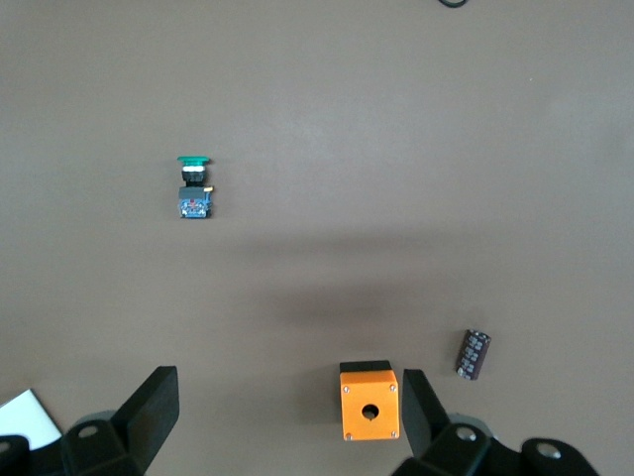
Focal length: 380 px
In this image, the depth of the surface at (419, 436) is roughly 0.12 m.
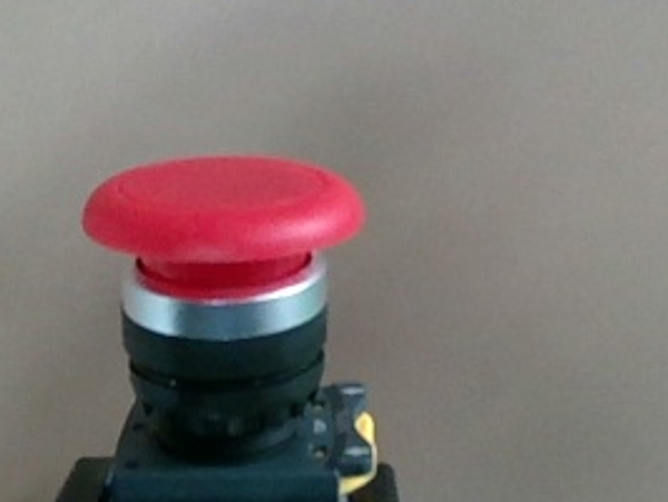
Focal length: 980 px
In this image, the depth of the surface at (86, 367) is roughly 0.43 m.
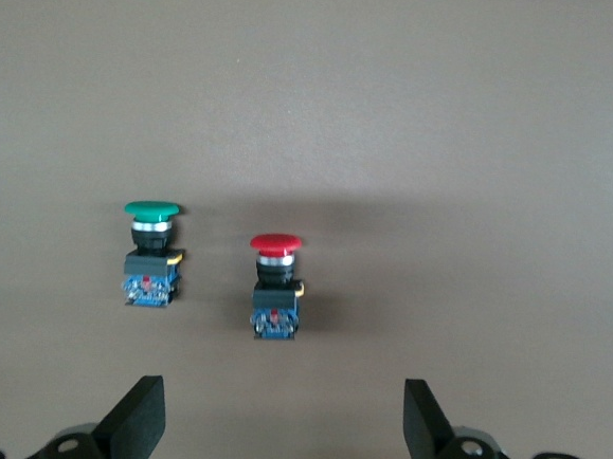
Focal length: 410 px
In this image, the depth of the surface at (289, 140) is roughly 0.32 m.
